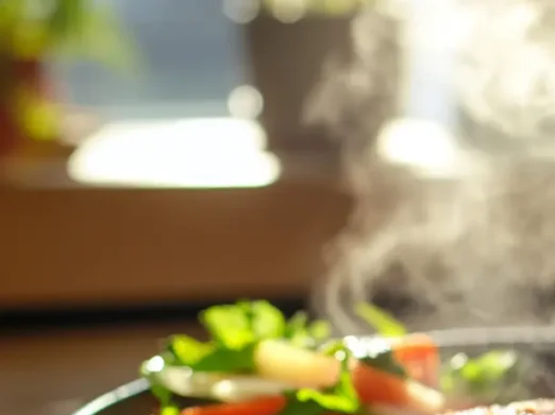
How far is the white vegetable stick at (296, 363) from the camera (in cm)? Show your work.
Endpoints: (254, 353), (337, 380)
Physical size ≈ 2.8 cm
Apparent size = √((337 - 254)² + (380 - 353)²) = 87 px
Focal length ≈ 2560 px
Distance from the camera = focal length · physical size / apparent size = 2560 · 2.8 / 87 = 82.4 cm
